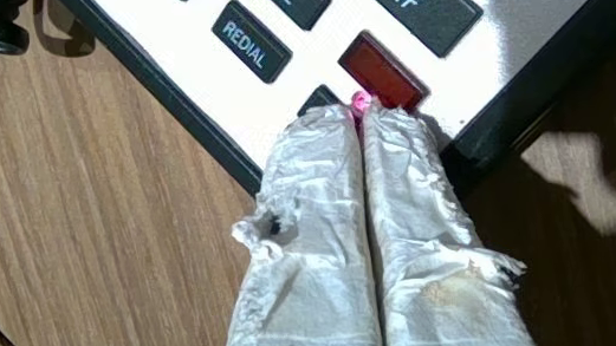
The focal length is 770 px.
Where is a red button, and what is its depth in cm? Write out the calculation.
Pixel: (383, 69)
Edge pixels: (350, 46), (413, 106)
Span in the image = √((413 - 350)² + (106 - 46)²) = 87 px
Physical span ≈ 1.4 cm
Depth = focal length × physical span / span in the image = 770 × 1.4 / 87 = 12.4 cm
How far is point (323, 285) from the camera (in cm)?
8.9
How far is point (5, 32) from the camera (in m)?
0.166
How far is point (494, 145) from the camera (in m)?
0.120
